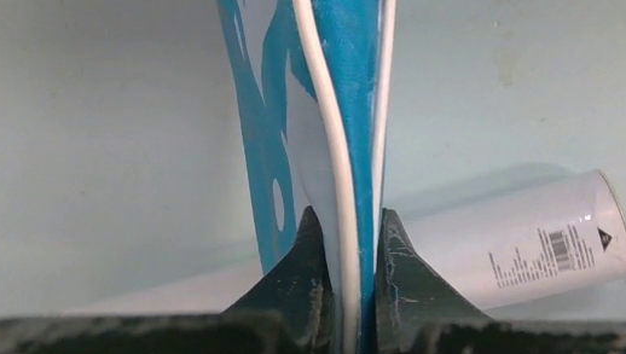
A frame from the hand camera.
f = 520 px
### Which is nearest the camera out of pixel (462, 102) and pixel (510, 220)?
Pixel (510, 220).

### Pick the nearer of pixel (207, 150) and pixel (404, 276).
Pixel (404, 276).

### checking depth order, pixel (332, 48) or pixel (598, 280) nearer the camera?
Pixel (332, 48).

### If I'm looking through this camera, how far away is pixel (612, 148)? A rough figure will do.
0.31 meters.

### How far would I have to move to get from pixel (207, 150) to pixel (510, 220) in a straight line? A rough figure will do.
0.22 meters.

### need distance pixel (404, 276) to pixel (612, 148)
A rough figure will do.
0.28 meters.

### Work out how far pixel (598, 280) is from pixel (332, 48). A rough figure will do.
0.26 meters.

